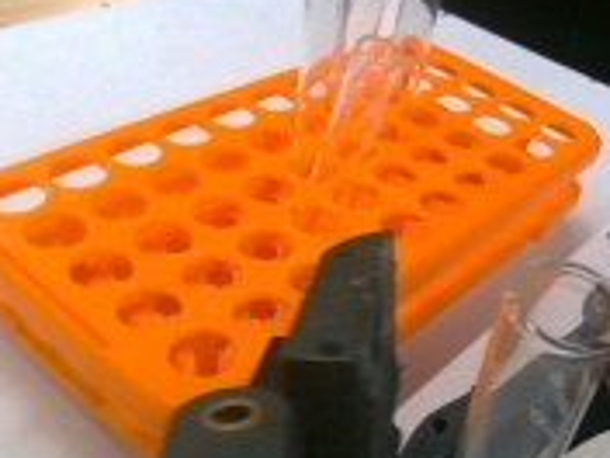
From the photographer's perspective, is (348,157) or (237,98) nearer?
(348,157)

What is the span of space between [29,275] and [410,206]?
12.6cm

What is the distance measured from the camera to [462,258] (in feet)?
0.87

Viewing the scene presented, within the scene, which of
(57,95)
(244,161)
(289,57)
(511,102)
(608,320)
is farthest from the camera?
(289,57)

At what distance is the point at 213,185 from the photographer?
0.892ft

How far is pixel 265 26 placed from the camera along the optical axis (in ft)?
1.62

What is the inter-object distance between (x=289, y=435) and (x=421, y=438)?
6.3 centimetres

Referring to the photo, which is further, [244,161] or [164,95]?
[164,95]

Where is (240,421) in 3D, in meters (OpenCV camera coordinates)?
(-0.006, 0.019, 0.075)

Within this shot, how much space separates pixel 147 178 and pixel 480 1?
1086 mm

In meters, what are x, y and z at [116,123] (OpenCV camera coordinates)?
(-0.089, -0.050, 0.388)

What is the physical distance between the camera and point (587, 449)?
0.25 metres

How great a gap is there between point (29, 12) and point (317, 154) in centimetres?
30.6

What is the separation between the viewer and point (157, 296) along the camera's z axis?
22.9cm

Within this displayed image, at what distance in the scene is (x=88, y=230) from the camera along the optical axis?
0.811 ft

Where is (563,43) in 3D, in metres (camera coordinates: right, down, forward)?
(0.401, -0.289, 1.140)

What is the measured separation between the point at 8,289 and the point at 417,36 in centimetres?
17.0

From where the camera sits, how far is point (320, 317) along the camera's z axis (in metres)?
0.08

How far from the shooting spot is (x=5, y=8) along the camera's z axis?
520mm

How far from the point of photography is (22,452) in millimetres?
238

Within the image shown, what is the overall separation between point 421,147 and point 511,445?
214 mm

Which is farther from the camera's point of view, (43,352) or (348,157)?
(348,157)

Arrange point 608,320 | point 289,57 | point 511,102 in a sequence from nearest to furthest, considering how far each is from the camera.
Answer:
point 608,320 → point 511,102 → point 289,57
